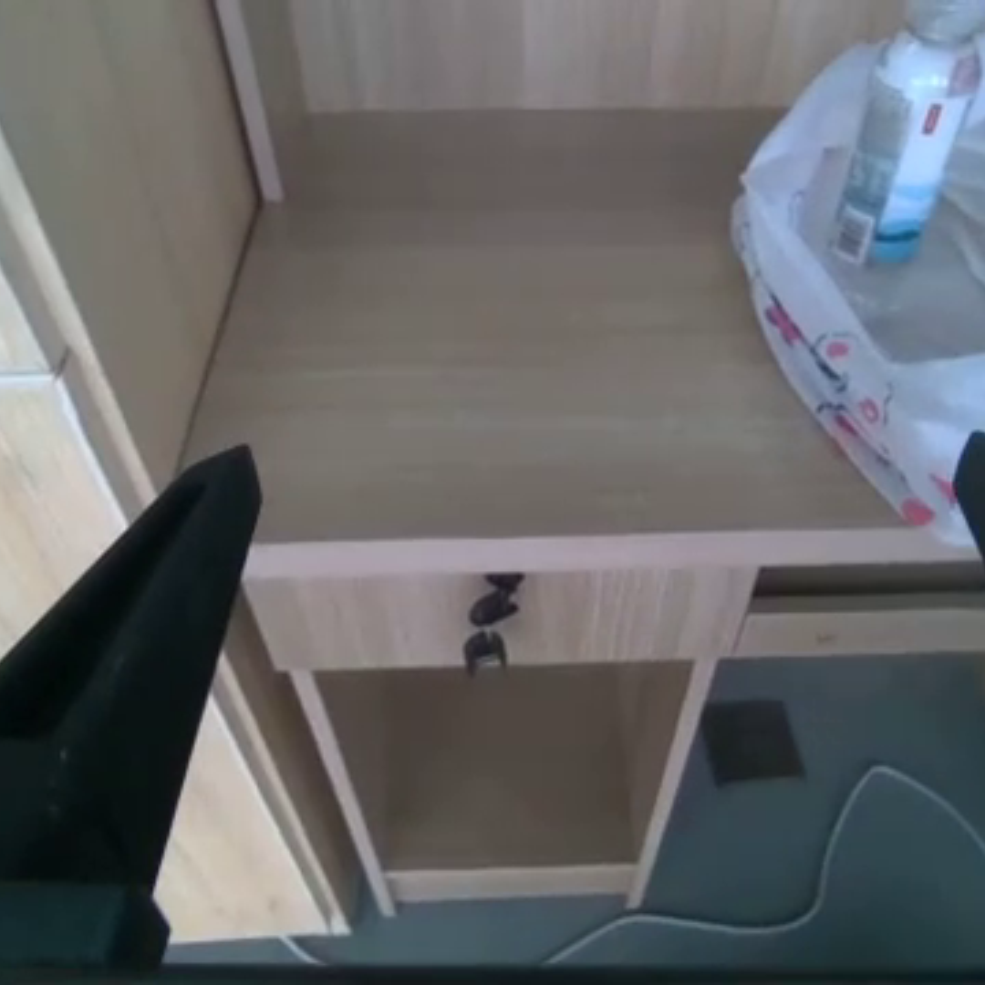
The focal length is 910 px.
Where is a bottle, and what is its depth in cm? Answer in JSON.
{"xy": [923, 83], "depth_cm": 46.7}
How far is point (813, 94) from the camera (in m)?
0.550
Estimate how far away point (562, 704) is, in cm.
102.4
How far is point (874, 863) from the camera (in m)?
1.047
